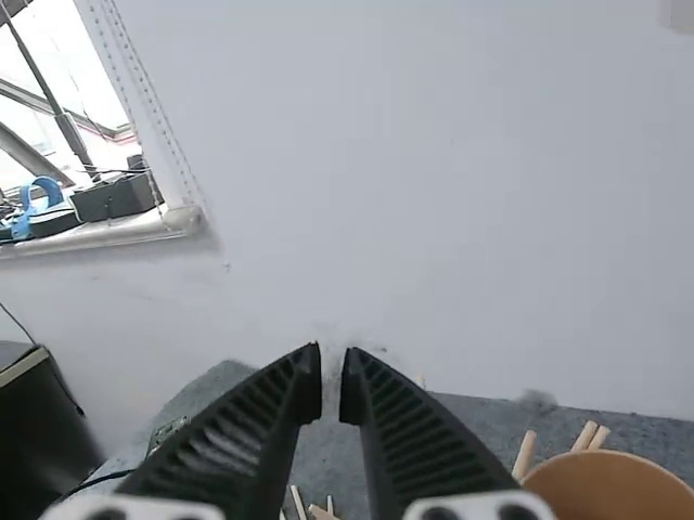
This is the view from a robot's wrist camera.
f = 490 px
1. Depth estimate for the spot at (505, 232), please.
17.5 in from the camera.
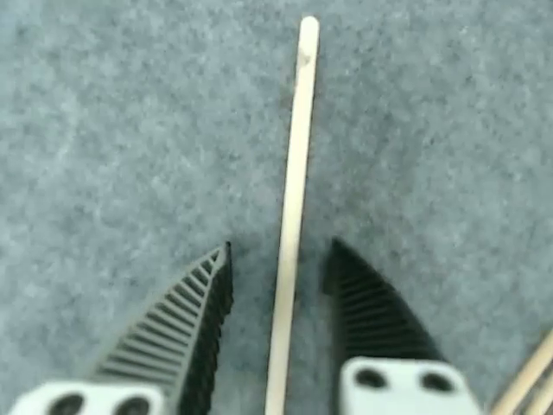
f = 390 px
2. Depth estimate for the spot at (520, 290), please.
6.1 in from the camera.
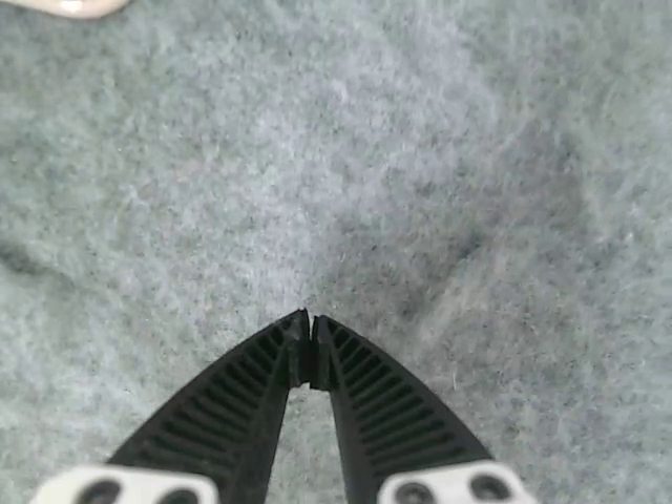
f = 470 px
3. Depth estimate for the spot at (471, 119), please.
5.5 in from the camera.
